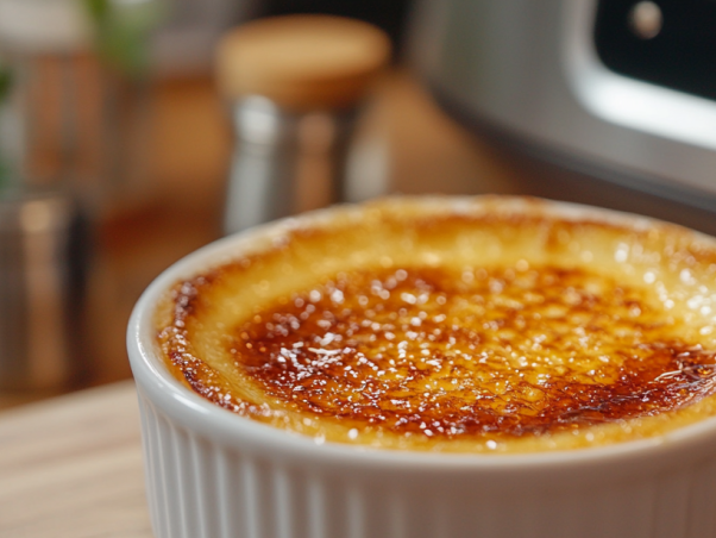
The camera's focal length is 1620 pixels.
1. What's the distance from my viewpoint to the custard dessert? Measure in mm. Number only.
269
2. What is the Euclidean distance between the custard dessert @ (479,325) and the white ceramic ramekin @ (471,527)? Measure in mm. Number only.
58
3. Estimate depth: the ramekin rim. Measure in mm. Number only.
217
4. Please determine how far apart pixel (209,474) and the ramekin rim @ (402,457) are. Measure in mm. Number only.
30
